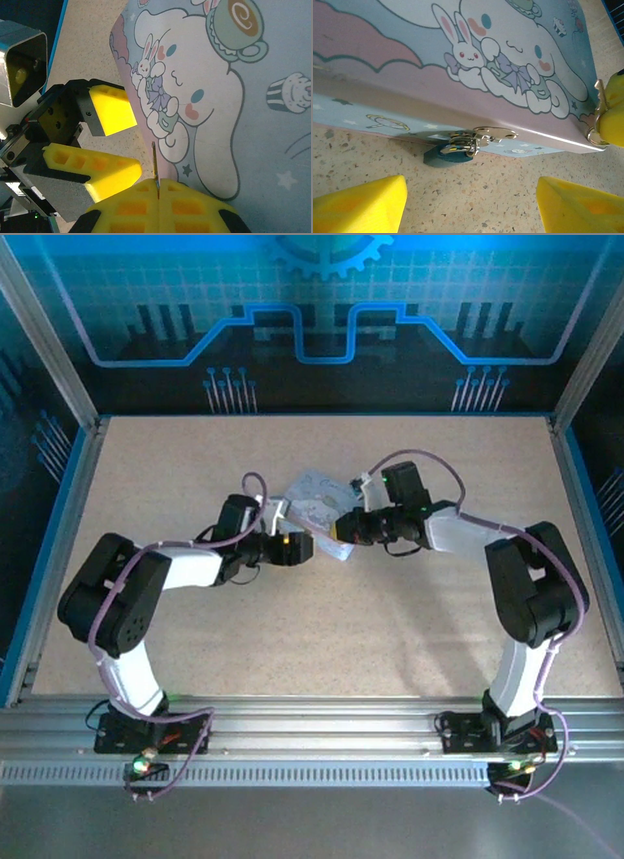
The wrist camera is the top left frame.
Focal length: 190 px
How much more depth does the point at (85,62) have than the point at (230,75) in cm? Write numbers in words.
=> thirty centimetres
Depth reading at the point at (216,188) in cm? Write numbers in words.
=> eight centimetres
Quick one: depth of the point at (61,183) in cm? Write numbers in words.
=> eleven centimetres
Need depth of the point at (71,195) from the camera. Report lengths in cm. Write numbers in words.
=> twelve centimetres
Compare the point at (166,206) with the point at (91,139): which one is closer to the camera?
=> the point at (166,206)
